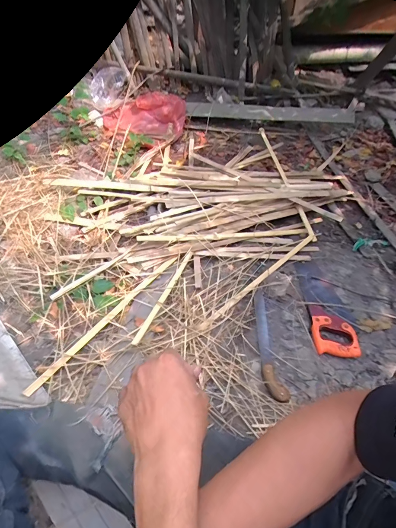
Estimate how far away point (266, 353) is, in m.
0.86
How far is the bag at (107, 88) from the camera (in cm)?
152.6
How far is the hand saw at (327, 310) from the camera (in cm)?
92.7
